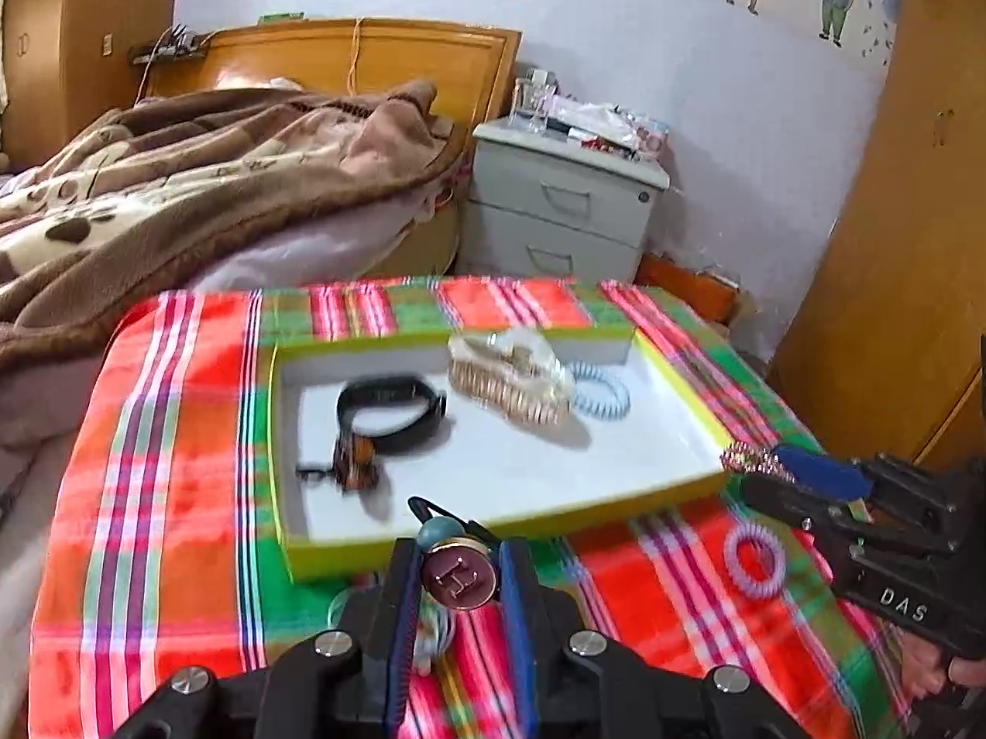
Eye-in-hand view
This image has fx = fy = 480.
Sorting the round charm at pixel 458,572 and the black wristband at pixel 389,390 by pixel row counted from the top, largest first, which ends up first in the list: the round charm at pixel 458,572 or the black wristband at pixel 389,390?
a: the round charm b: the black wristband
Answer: a
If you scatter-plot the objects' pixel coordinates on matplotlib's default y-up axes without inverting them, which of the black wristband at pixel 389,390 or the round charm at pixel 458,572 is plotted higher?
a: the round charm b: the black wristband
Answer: a
